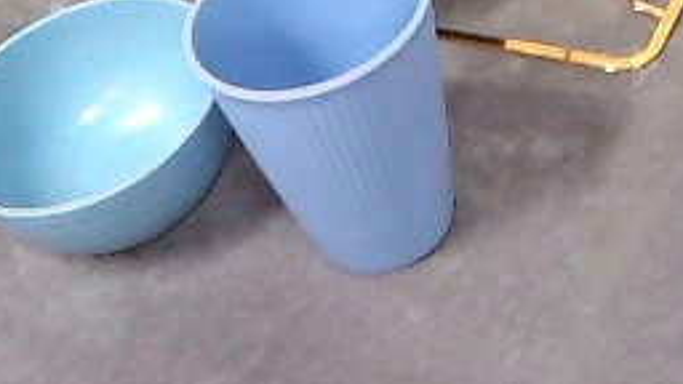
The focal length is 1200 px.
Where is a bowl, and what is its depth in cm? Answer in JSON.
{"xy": [86, 137], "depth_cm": 51.8}
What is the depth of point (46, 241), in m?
0.46
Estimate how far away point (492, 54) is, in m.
0.51
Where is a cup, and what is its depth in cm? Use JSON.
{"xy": [313, 44], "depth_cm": 42.7}
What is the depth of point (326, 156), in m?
0.39
